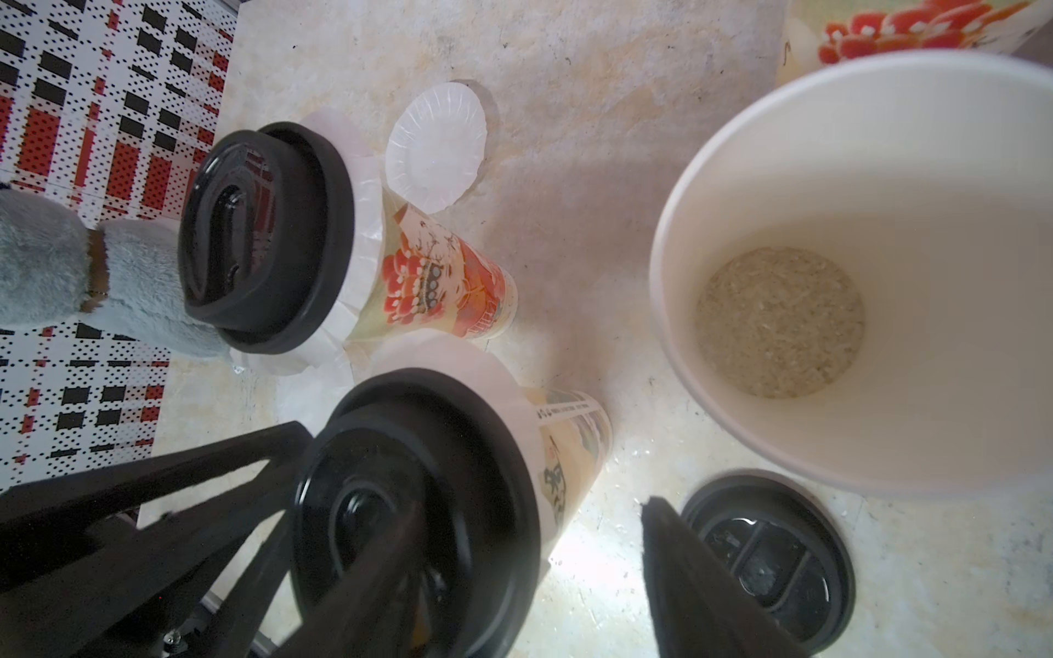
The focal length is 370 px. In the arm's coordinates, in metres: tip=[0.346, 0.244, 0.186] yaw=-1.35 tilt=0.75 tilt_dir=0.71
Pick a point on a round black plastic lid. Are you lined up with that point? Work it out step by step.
Round black plastic lid: at (456, 409)
Going straight down, the gripper lands at: (532, 533)
Offset right in the picture ≈ -0.020 m
Offset up in the picture ≈ 0.029 m
Picture right, in the arm's axes = (cos(yaw), sin(yaw)) = (cos(-1.35), sin(-1.35)) = (0.219, -0.976)
Picture up, in the arm's axes = (-sin(yaw), cos(yaw)) = (0.976, 0.219)
Move = offset right × picture right + offset up × picture up = -0.020 × (0.219, -0.976) + 0.029 × (0.976, 0.219) = (0.024, 0.026) m
Goal = tip + move = (0.346, 0.244) + (0.024, 0.026) = (0.370, 0.270) m
Distance to move = √(0.024² + 0.026²) = 0.035 m
Lined up (within 0.02 m)? 0.035 ≥ 0.02, so no
